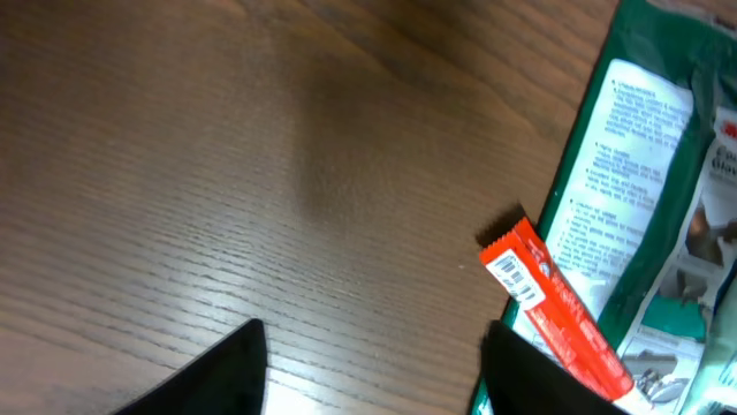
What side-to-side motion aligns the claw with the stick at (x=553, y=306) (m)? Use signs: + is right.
0.10

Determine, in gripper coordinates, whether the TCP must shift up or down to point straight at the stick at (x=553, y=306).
down

